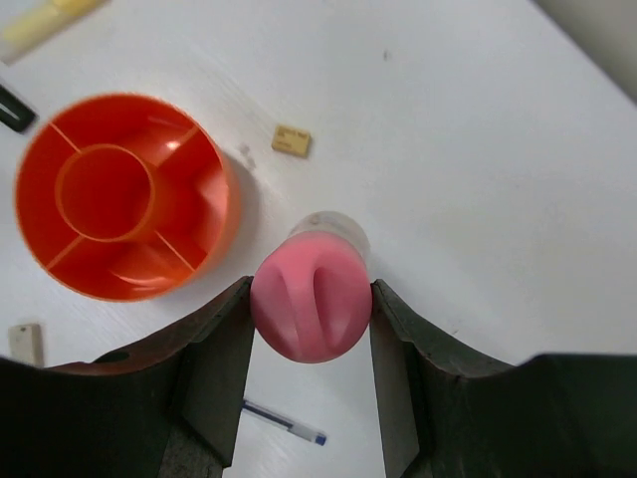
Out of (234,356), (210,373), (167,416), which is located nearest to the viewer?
(167,416)

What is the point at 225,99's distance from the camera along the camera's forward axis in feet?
1.224

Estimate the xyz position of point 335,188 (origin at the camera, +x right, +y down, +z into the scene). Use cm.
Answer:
(0.8, -4.6, 37.9)

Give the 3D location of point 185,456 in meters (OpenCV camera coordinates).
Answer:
(-0.028, 0.044, 0.077)

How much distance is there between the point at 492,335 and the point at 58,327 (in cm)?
41.6

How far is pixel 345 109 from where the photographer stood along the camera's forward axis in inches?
14.96

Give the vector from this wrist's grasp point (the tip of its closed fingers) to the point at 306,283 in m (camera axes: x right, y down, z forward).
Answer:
(-0.001, -0.004, -0.023)

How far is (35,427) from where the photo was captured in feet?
0.139

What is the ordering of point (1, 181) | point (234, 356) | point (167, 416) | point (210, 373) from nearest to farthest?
point (167, 416) < point (210, 373) < point (234, 356) < point (1, 181)

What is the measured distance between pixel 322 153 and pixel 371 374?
0.219 metres

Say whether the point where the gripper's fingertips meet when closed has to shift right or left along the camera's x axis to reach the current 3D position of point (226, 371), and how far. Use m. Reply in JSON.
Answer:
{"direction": "left", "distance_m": 0.021}

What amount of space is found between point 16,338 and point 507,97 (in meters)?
0.518

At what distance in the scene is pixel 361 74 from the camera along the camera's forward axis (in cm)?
38.1

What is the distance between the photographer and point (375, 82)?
1.254 feet

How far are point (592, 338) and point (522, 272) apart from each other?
0.329ft

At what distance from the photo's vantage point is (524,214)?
0.389 m

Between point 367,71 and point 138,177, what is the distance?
234 millimetres

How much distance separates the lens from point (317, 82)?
0.379 meters

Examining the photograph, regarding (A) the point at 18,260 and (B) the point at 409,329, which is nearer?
(B) the point at 409,329

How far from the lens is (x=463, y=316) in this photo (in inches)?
15.13

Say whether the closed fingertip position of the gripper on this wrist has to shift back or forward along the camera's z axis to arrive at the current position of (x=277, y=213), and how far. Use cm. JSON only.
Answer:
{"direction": "forward", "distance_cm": 22.6}

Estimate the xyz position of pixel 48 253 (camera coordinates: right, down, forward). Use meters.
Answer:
(-0.202, 0.013, 0.280)

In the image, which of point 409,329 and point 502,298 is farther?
point 502,298

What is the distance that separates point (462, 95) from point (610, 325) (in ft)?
0.911

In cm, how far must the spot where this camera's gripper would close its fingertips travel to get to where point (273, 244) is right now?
23.0

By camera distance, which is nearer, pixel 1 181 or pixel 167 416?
pixel 167 416

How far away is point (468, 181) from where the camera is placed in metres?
0.386
